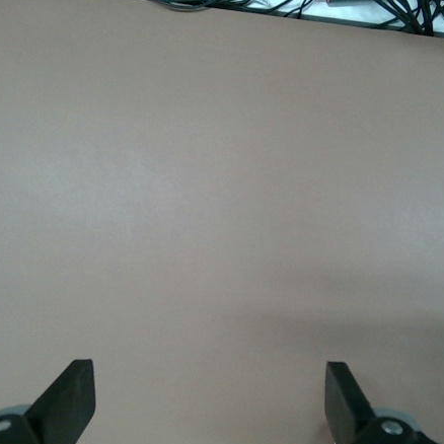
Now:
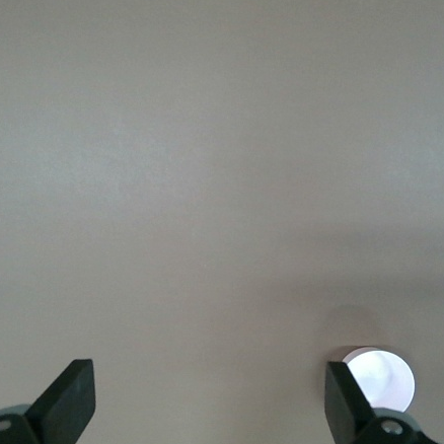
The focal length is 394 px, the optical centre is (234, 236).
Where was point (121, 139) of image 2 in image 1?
[139, 181]
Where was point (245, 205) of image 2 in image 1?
[257, 259]
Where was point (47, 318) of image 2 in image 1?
[38, 355]
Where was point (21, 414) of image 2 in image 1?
on the gripper
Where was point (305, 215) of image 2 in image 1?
[316, 276]
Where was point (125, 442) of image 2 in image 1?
out of view
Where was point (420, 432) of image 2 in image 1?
on the gripper
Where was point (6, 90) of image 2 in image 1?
[31, 121]
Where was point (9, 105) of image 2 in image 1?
[32, 136]
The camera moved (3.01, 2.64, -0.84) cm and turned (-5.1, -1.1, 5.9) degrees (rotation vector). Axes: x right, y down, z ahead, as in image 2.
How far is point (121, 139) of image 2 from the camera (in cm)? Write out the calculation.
In image 1: (139, 181)
Lens distortion: small
Without the rotation = (139, 181) rotated by (5.1, 1.1, -5.9) degrees = (139, 155)
Shift in x = 139 - 121 = 18 px
Pixels from centre = 139 - 234 = -95 px
Depth = (focal length · move right - pixels from centre · move ahead) / shift = (394 · 3.01 - (-95) · (-0.84)) / 18 = (1185.94 - 79.8) / 18 = 1106.14 / 18 = 61.5 cm
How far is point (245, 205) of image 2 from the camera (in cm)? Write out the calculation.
In image 1: (257, 259)
Lens distortion: small
Without the rotation = (257, 259) rotated by (5.1, 1.1, -5.9) degrees = (265, 221)
Shift in x = 265 - 245 = 20 px
Pixels from centre = 265 - 234 = 31 px
Depth = (focal length · move right - pixels from centre · move ahead) / shift = (394 · 3.01 - 31 · (-0.84)) / 20 = (1185.94 - (-26.04)) / 20 = 1211.98 / 20 = 60.6 cm
